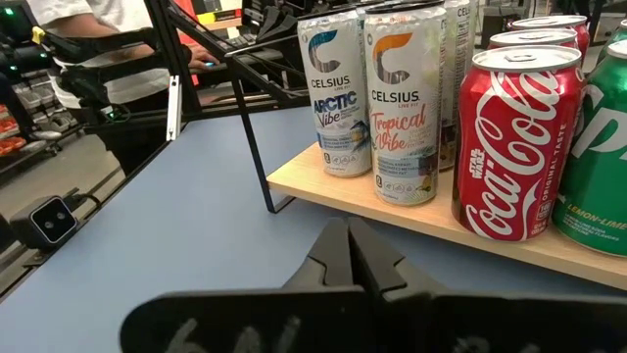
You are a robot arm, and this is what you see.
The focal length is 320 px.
### What would the red cola can seen at (514,142) measure tip to tip? Tell me briefly.
Around 12.6 cm long.

### Say the depth of the red cola can seen at (514,142). Answer in a sentence.
The red cola can seen at (514,142) sits about 18.4 cm away.

